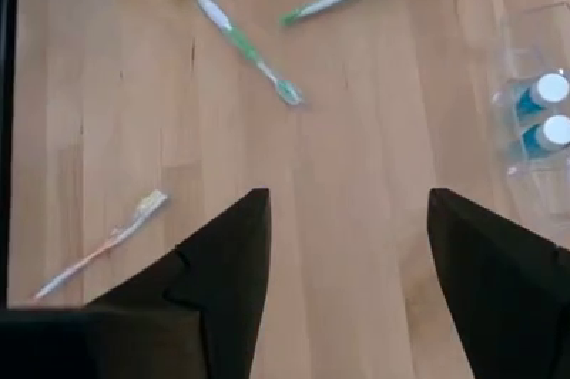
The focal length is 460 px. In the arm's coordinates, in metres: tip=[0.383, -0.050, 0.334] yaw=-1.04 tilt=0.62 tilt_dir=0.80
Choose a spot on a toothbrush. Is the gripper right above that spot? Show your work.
Toothbrush: at (287, 90)
Going straight down, the gripper lands at: (390, 235)
Gap right in the image ≈ -0.100 m
Gap up in the image ≈ 0.146 m
Image right, in the arm's axes = (cos(yaw), sin(yaw)) = (cos(-1.04), sin(-1.04)) = (0.506, -0.862)
Image up, in the arm's axes = (-sin(yaw), cos(yaw)) = (0.862, 0.506)
Move = gap right · image right + gap up · image up = -0.100 · (0.506, -0.862) + 0.146 · (0.862, 0.506) = (0.075, 0.160) m
Goal = tip + move = (0.383, -0.050) + (0.075, 0.160) = (0.458, 0.110) m
Length of the move = √(0.075² + 0.160²) = 0.177 m
Lined up (within 0.02 m)? 0.177 ≥ 0.02, so no
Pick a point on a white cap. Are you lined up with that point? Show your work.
White cap: at (559, 127)
Going straight down, the gripper lands at: (390, 235)
Gap right in the image ≈ 0.129 m
Gap up in the image ≈ 0.075 m
Image right, in the arm's axes = (cos(yaw), sin(yaw)) = (cos(-1.04), sin(-1.04)) = (0.506, -0.862)
Image up, in the arm's axes = (-sin(yaw), cos(yaw)) = (0.862, 0.506)
Move = gap right · image right + gap up · image up = 0.129 · (0.506, -0.862) + 0.075 · (0.862, 0.506) = (0.130, -0.073) m
Goal = tip + move = (0.383, -0.050) + (0.130, -0.073) = (0.513, -0.123) m
Length of the move = √(0.130² + (-0.073)²) = 0.149 m
Lined up (within 0.02 m)? 0.149 ≥ 0.02, so no
